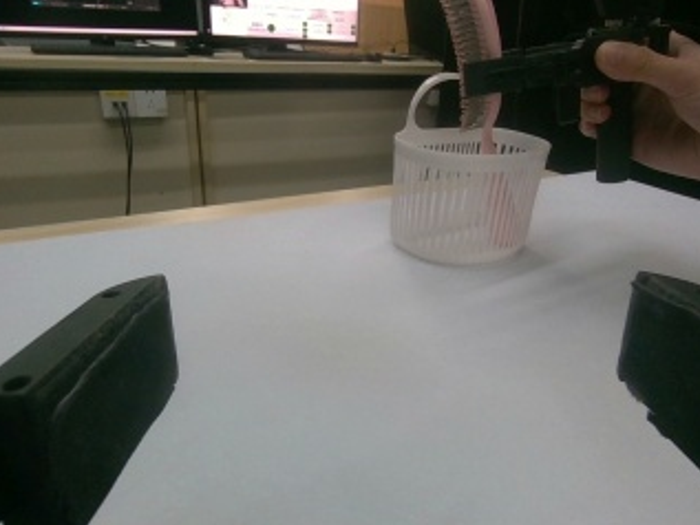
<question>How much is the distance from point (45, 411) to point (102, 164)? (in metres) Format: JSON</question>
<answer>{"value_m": 1.497}</answer>
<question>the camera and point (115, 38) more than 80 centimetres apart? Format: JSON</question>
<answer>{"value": true}</answer>
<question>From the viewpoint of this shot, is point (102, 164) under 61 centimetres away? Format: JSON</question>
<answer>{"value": false}</answer>
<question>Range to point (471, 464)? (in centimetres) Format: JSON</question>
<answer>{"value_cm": 21.7}</answer>
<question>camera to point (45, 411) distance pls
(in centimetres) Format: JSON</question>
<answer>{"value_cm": 5.7}</answer>
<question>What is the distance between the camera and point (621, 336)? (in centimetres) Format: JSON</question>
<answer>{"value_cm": 32.2}</answer>
